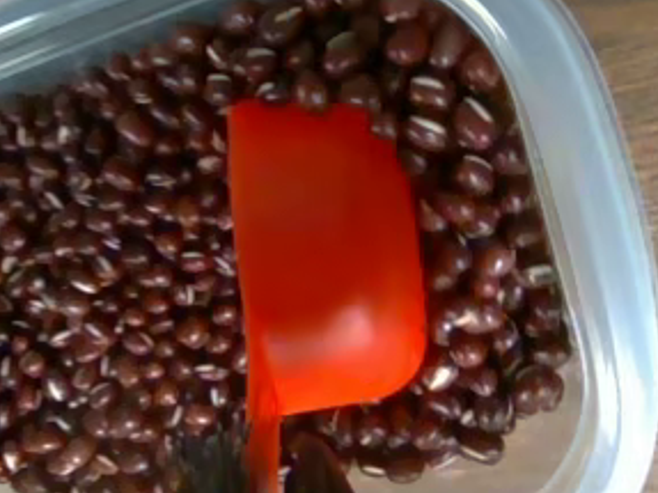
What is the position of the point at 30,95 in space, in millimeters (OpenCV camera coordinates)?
(-59, -30, 142)

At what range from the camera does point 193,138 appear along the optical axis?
140 mm

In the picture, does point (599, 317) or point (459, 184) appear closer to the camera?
point (599, 317)

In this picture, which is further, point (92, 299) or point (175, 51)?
point (92, 299)

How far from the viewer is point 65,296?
0.156m

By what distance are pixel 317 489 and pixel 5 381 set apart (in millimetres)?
116

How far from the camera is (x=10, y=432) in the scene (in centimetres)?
16.9

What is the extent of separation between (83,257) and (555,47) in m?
0.103

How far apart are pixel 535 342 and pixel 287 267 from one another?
4.9cm

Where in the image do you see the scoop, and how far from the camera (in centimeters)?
(322,283), 12.5 centimeters

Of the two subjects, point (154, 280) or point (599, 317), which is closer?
point (599, 317)

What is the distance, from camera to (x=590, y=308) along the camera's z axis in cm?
10.5

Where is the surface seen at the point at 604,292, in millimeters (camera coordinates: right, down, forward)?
(37, 6, 104)

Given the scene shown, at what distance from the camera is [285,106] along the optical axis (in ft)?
0.428

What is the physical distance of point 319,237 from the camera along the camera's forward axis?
0.412 feet

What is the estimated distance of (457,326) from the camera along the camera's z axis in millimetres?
139

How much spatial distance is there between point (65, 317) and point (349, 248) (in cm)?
7.1

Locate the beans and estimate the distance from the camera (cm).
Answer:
(83, 296), 15.5 cm

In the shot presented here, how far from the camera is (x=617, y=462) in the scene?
11.0 centimetres
